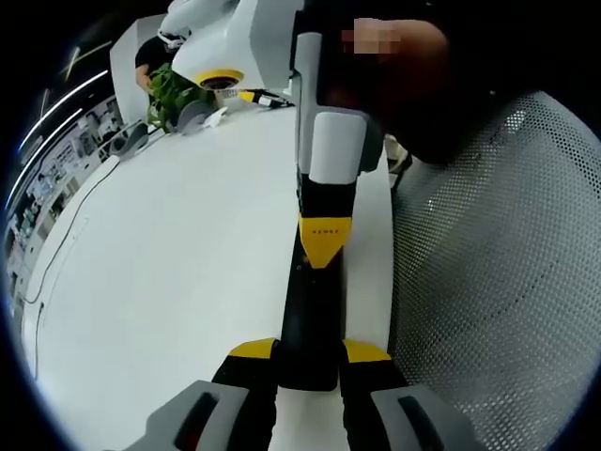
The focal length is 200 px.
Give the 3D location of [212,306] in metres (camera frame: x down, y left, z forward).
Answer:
(0.052, 0.077, 0.137)

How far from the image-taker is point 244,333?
125mm

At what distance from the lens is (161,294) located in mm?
140

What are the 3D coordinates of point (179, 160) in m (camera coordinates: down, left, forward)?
(-0.157, 0.255, 0.301)

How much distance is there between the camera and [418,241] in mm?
146

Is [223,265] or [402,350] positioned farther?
[223,265]

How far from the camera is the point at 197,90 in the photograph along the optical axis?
0.371m

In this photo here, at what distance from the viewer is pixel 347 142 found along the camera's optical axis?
0.216 ft

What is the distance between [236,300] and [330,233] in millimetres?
93

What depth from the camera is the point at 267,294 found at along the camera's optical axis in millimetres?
144

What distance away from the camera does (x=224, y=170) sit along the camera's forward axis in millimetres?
257

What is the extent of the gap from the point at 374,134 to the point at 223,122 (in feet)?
1.670

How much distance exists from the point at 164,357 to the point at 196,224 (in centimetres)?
14.2

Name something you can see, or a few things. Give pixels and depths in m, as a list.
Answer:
- black remote [313, 318]: 0.112 m

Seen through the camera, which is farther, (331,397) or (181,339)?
(181,339)

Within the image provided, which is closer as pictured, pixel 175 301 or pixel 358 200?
pixel 175 301

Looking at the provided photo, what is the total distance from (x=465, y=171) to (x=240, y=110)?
2.027 ft

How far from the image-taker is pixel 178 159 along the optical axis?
305mm
